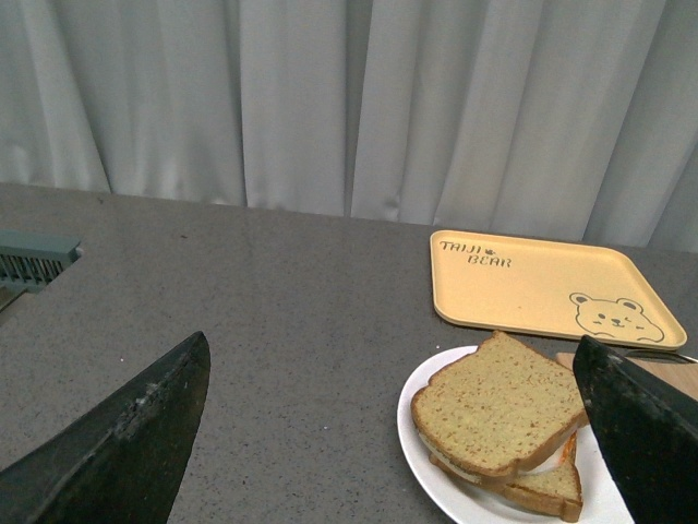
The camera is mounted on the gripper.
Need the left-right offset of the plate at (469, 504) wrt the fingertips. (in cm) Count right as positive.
8.1

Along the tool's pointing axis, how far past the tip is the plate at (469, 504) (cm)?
11.3

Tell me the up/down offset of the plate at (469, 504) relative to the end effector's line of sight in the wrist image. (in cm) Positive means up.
-24.9

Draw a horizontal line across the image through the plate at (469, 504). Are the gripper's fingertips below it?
no

